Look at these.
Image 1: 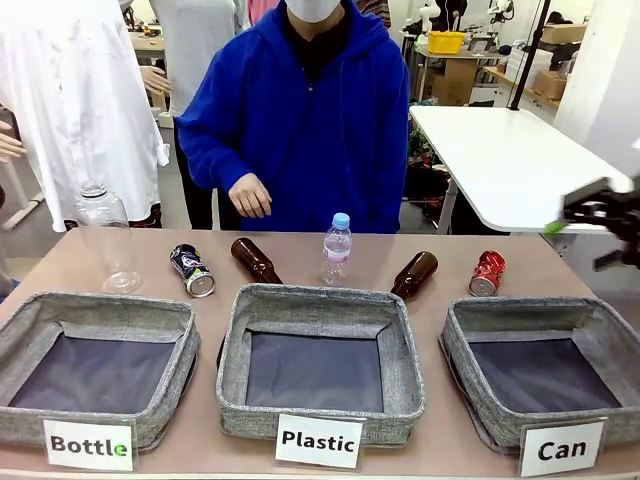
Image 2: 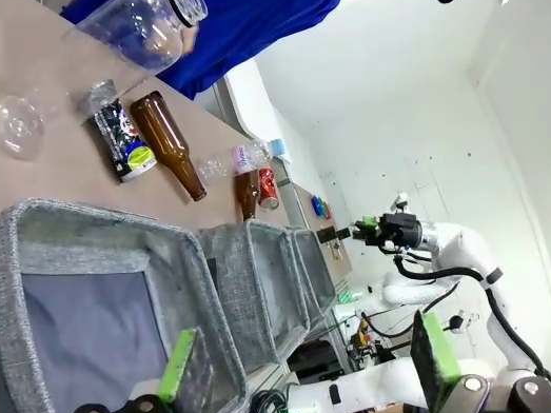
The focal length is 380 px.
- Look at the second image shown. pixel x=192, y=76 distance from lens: 845 millimeters
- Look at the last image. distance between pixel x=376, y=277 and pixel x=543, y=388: 3371 millimeters
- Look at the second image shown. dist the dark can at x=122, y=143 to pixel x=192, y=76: 449 millimeters
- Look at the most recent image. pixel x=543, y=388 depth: 75 millimeters
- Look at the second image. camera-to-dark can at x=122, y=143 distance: 455 millimeters
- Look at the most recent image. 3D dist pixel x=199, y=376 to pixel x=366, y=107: 3676 millimeters
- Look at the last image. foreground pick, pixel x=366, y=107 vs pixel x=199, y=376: pixel x=199, y=376
